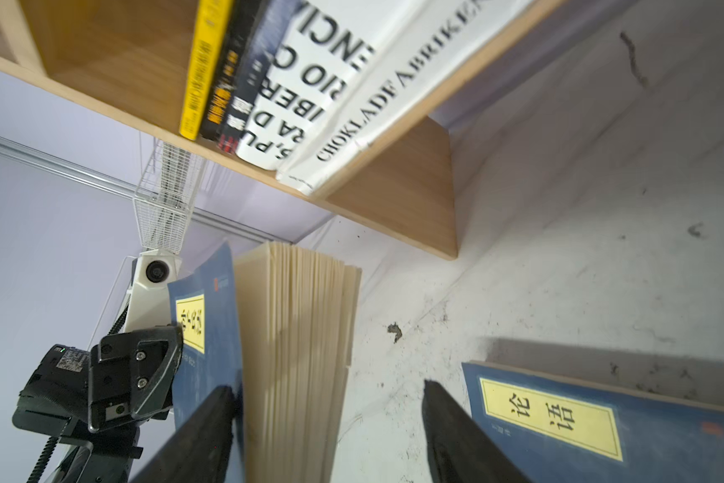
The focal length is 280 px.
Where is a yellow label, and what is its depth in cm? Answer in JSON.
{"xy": [577, 422], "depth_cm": 20.4}
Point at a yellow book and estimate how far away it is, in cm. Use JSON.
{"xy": [220, 14], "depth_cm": 12.8}
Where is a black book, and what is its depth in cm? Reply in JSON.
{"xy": [268, 42], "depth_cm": 14.9}
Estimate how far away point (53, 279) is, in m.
0.669
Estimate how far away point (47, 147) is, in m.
0.685
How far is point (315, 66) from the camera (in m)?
0.159
